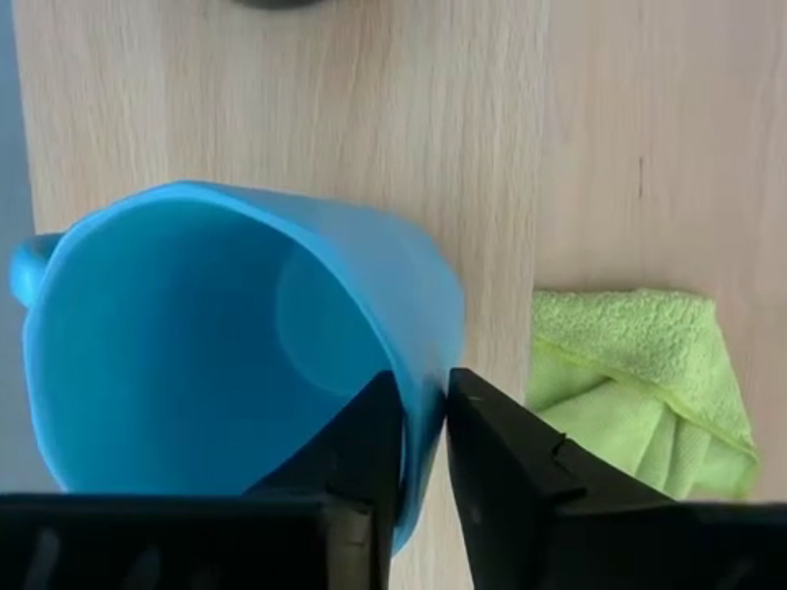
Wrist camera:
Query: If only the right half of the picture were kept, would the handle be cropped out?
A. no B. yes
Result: B.
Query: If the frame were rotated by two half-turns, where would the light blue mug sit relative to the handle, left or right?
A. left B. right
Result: B.
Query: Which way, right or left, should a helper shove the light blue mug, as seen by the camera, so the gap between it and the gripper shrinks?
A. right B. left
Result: A.
